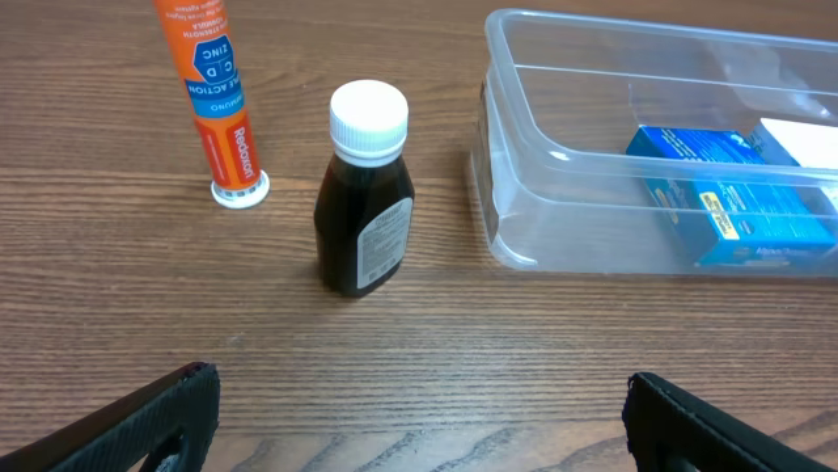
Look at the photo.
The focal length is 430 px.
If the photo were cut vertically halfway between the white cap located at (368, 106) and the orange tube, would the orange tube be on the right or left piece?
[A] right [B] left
[B]
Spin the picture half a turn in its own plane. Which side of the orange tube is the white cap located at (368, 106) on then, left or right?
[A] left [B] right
[A]
